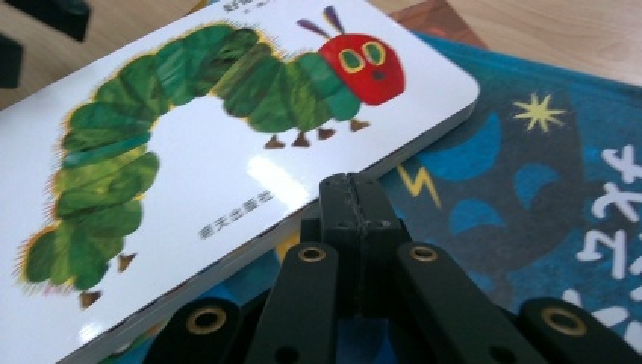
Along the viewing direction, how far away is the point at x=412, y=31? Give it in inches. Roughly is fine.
6 inches
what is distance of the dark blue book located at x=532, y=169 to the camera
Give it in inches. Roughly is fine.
4 inches
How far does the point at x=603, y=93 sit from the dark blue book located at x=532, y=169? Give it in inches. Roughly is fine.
2 inches
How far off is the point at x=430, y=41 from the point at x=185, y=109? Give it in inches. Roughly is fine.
4 inches
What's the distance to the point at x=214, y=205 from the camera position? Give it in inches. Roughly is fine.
4 inches
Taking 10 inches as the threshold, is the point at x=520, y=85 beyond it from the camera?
no
